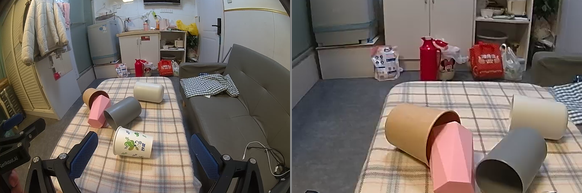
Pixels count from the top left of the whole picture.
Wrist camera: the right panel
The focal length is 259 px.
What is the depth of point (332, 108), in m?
1.609
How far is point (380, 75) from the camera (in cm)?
193.8
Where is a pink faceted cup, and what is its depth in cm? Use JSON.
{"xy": [451, 165], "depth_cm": 31.4}
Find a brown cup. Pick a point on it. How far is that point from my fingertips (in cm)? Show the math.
Where the fingertips would meet: at (430, 187), depth ≈ 13.1 cm
Brown cup: at (417, 128), depth ≈ 35.1 cm
Forward = object depth - fingertip depth = 35.1 - 13.1 = 22.0 cm
Right of the fingertips ≈ -1.7 cm
Down from the fingertips ≈ -2.3 cm
Total distance = √(forward² + right² + down²) = √(22.0² + (-1.7)² + (-2.3)²) = 22.2 cm
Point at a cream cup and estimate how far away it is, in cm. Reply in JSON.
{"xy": [538, 116], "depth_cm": 40.8}
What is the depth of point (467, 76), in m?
1.957
